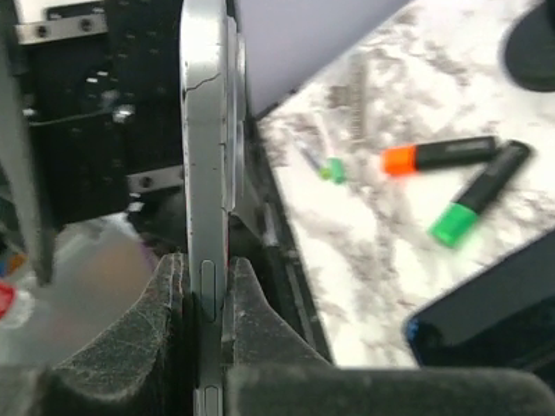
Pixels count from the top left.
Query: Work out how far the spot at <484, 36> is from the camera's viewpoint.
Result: 57.3 centimeters, roughly.
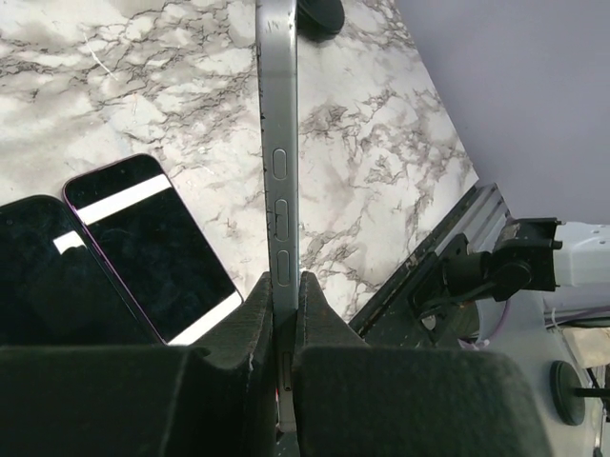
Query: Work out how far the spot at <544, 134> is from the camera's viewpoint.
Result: 64.4 centimeters, roughly.
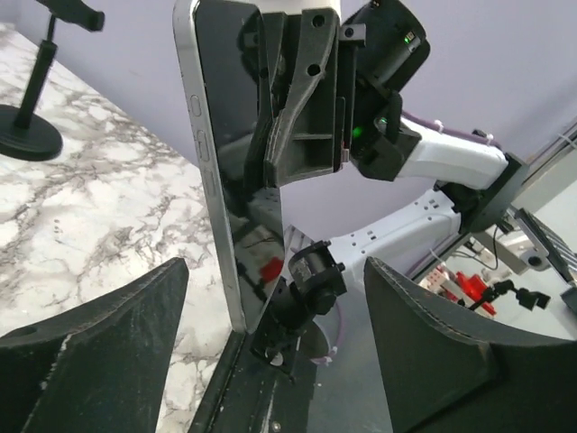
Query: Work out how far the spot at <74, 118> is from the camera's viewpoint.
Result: 63.6 centimeters, roughly.
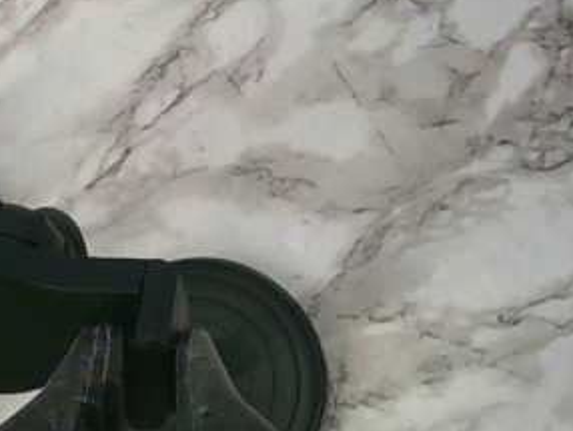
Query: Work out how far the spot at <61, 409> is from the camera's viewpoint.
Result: 9.8 centimeters, roughly.
